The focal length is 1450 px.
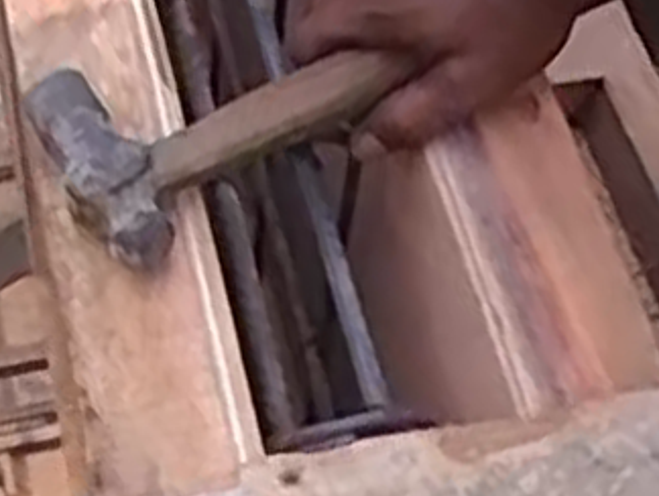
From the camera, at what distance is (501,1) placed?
0.612 m

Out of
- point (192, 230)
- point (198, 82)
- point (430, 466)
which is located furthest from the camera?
point (198, 82)

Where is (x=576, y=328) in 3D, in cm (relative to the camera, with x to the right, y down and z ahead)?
(9.9, 3.3, 59.0)

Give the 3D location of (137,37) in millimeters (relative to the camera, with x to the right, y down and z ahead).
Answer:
(-87, -95, 657)

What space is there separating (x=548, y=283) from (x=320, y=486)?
0.457ft

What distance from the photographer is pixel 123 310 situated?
0.580 meters

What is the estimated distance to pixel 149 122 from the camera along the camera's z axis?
63.4 centimetres

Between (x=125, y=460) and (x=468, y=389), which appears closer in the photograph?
(x=125, y=460)

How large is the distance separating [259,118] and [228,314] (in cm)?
8.5

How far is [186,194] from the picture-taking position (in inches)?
23.58

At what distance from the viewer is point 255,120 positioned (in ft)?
2.017

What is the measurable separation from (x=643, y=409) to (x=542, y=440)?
0.137 feet

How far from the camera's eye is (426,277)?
71.8cm

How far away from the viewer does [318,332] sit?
829mm

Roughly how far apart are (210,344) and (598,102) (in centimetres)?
60.4

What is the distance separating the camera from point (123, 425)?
0.551 metres

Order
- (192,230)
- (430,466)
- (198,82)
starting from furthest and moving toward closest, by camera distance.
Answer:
(198,82)
(192,230)
(430,466)

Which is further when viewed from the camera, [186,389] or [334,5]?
[334,5]

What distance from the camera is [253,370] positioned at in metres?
0.600

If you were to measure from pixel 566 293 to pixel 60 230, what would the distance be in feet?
0.694

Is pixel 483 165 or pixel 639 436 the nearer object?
pixel 639 436

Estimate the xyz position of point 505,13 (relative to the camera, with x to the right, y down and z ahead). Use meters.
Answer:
(0.072, -0.097, 0.615)

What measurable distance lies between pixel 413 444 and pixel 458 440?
0.018 meters
